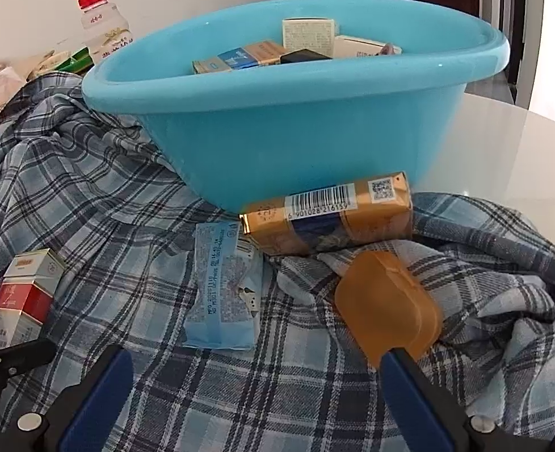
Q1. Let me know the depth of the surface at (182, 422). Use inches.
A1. 6.3

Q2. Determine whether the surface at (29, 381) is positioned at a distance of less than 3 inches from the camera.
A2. nope

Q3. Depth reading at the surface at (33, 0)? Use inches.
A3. 22.3

